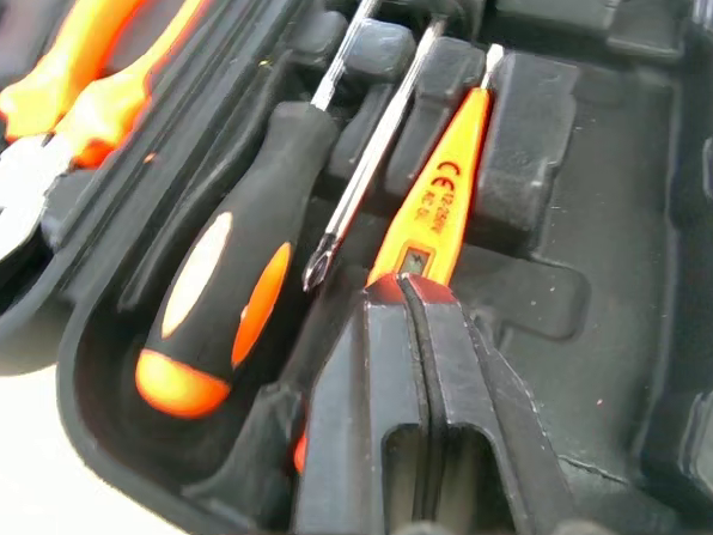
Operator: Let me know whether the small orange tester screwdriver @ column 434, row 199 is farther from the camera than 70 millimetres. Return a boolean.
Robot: True
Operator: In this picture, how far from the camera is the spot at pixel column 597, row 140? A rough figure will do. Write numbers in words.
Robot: One hundred thirty-five millimetres.
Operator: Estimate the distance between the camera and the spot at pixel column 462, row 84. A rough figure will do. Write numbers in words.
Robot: One hundred twenty-eight millimetres.
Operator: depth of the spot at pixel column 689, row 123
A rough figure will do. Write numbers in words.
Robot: One hundred twenty-six millimetres.
